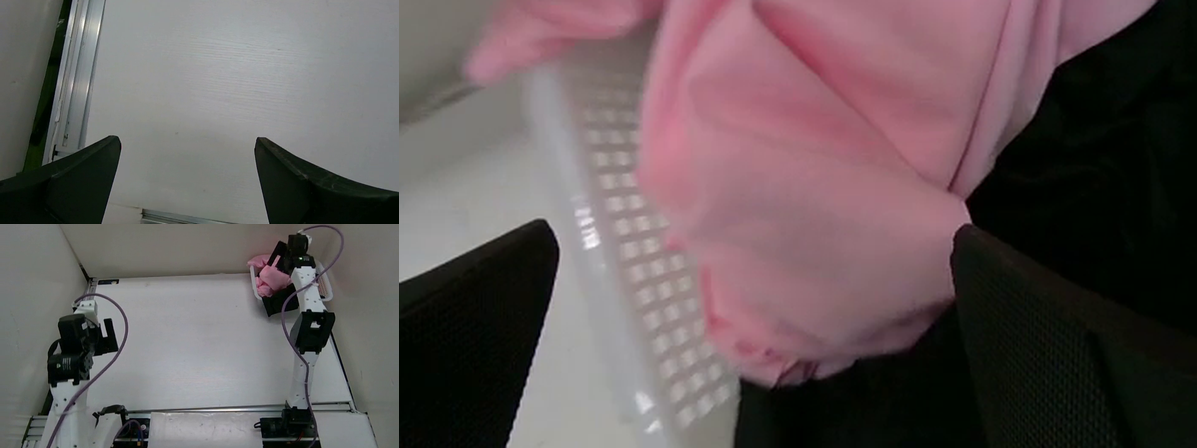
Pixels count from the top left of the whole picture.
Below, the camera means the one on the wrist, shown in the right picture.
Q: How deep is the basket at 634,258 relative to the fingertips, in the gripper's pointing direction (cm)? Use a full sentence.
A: Along where the gripper points, the separation between its tips and the basket at 634,258 is 6.0 centimetres.
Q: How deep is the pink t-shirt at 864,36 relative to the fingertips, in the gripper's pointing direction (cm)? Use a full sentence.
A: Along where the gripper points, the separation between its tips and the pink t-shirt at 864,36 is 8.5 centimetres.
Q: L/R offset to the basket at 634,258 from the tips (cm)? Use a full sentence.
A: Laterally, the basket at 634,258 lies away from the gripper tips by 5.3 centimetres to the left.
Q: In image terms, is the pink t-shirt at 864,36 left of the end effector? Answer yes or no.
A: No.
